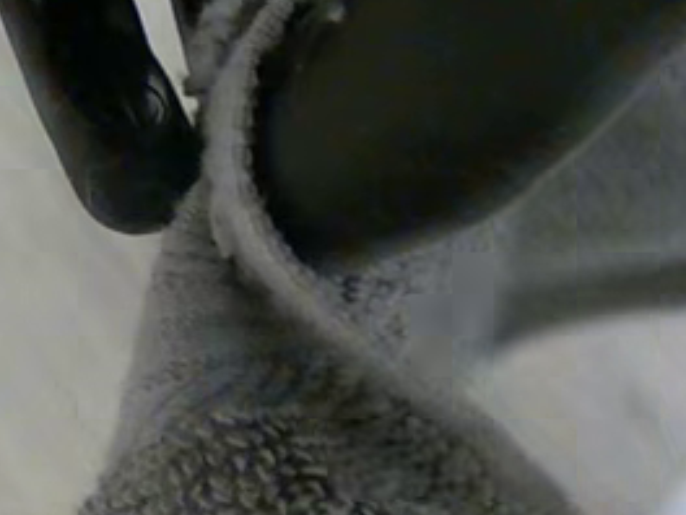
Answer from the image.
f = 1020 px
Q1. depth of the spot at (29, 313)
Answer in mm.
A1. About 594 millimetres.

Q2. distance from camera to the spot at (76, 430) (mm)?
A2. About 585 millimetres.

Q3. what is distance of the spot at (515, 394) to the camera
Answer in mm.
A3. About 717 millimetres.

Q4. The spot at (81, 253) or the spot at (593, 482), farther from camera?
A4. The spot at (593, 482).

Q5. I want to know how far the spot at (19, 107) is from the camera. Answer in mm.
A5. About 629 millimetres.

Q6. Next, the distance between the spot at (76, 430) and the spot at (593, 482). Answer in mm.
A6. About 355 millimetres.

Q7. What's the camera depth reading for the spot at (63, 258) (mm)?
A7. About 612 millimetres.

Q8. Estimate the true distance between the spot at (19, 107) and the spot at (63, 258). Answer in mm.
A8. About 103 millimetres.

